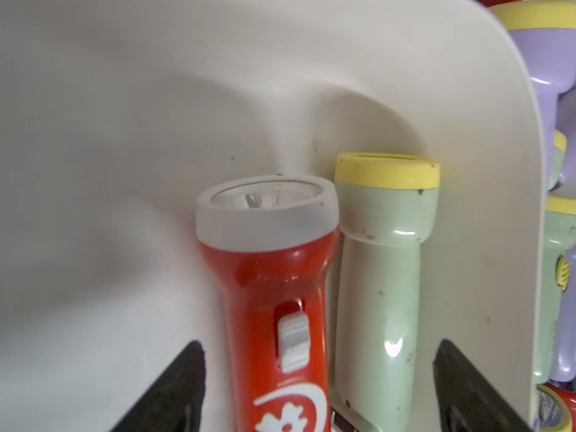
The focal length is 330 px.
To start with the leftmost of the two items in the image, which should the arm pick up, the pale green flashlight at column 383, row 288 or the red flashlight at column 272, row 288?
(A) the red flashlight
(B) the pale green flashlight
(A) the red flashlight
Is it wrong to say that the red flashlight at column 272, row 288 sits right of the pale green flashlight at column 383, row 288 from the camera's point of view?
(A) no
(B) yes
(B) yes
